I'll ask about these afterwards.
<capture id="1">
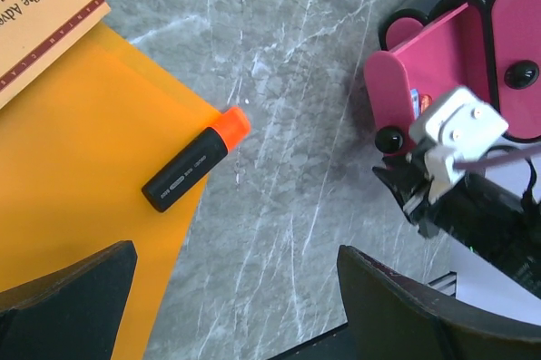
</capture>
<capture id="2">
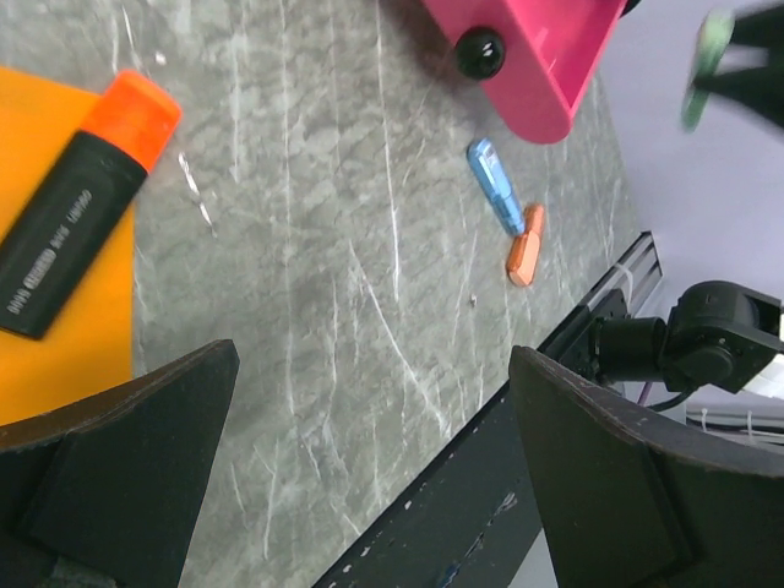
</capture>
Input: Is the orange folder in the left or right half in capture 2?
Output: left
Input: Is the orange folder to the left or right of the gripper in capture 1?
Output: left
